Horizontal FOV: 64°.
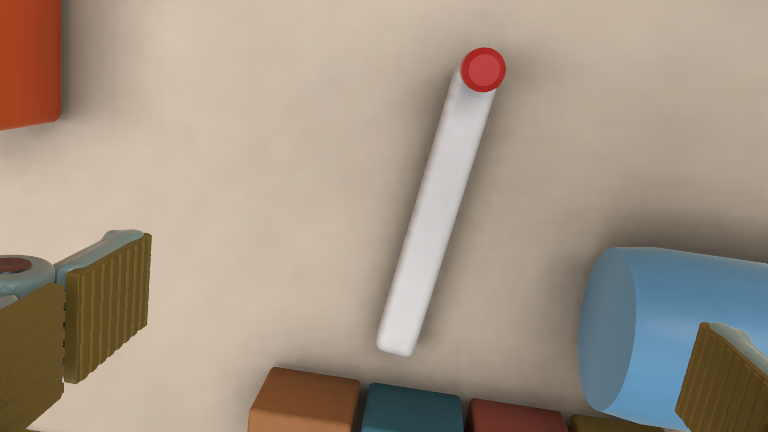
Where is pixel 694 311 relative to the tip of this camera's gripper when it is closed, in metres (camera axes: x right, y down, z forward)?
(0.124, 0.007, 0.064)

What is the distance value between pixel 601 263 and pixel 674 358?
0.230 feet

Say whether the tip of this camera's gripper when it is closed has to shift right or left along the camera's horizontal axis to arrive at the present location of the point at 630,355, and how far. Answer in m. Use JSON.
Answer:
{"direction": "right", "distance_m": 0.097}

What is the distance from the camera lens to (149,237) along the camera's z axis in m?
0.198

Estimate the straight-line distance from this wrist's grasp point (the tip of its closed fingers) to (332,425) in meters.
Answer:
0.146

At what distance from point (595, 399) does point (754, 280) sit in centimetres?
9.1

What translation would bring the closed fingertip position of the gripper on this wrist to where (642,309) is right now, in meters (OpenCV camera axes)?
(0.102, 0.006, 0.066)

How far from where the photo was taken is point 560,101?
32.3 centimetres

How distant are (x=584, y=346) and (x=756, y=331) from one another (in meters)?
0.087

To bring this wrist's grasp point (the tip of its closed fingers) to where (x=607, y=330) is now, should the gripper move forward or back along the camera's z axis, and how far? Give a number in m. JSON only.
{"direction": "forward", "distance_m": 0.097}

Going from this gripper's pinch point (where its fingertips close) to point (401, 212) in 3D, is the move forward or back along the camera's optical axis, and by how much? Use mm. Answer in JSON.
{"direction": "forward", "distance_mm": 141}

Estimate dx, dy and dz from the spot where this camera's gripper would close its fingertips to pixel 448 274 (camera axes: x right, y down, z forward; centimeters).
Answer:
(2.6, -0.1, 14.8)

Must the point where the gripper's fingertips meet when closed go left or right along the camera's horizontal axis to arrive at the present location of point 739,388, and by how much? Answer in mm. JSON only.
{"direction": "right", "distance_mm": 87}

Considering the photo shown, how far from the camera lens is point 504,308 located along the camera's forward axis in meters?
0.353

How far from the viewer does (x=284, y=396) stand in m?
0.340

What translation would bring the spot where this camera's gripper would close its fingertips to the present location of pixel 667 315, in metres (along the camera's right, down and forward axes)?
(0.112, 0.008, 0.064)

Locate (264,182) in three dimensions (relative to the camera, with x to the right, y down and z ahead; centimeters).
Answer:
(-6.7, -1.9, 34.4)

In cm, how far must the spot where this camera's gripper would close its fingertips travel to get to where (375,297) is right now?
15.5

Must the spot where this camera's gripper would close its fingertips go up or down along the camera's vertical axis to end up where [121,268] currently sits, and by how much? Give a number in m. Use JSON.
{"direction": "up", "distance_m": 0.019}

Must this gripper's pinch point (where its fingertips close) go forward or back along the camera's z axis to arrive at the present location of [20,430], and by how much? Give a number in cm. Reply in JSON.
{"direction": "back", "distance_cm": 5.7}
